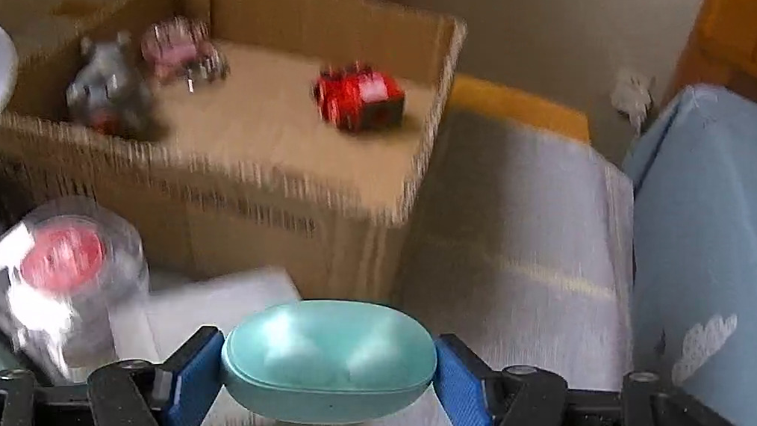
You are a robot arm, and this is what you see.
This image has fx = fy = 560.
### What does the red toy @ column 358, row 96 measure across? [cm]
6.1 cm

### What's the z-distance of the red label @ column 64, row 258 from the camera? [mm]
246 mm

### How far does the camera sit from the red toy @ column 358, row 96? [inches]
14.3 in

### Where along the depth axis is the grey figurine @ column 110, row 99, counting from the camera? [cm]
32.6 cm

